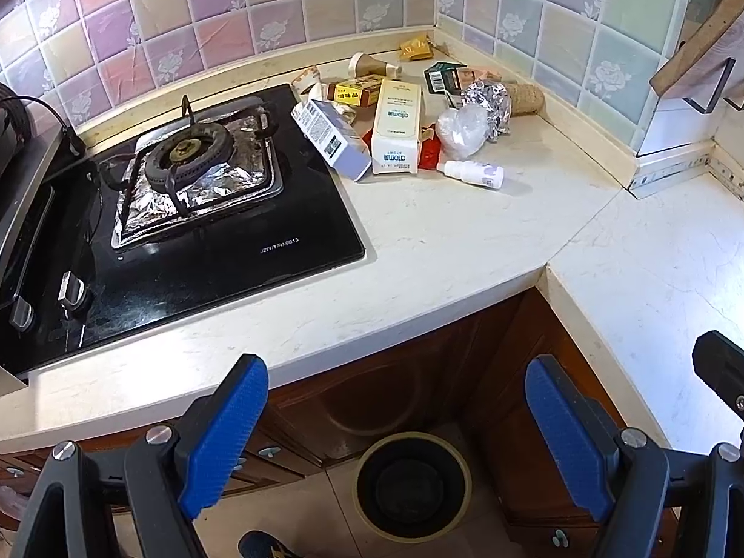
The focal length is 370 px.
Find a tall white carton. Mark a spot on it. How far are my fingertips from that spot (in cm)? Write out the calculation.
Where the fingertips would meet: pixel (391, 354), depth ≈ 13.1 cm
Tall white carton: pixel (395, 126), depth ≈ 38.5 cm
Forward = object depth - fingertip depth = 38.5 - 13.1 = 25.4 cm
Right of the fingertips ≈ 0.4 cm
Down from the fingertips ≈ -17.6 cm
Total distance = √(forward² + right² + down²) = √(25.4² + 0.4² + (-17.6)²) = 30.9 cm
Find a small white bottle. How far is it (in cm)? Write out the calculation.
Pixel: (471, 173)
Opposite edges: (438, 165), (503, 180)
Size in the image = √((503 - 438)² + (180 - 165)²) = 67 px
Physical size ≈ 7.1 cm
Distance = focal length × physical size / size in the image = 370 × 7.1 / 67 = 39.2 cm
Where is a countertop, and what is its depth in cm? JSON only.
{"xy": [454, 243], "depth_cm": 33.8}
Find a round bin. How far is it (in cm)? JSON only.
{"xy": [412, 486], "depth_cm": 77.6}
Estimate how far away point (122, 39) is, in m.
0.419
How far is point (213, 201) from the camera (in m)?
0.360
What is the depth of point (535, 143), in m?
0.442
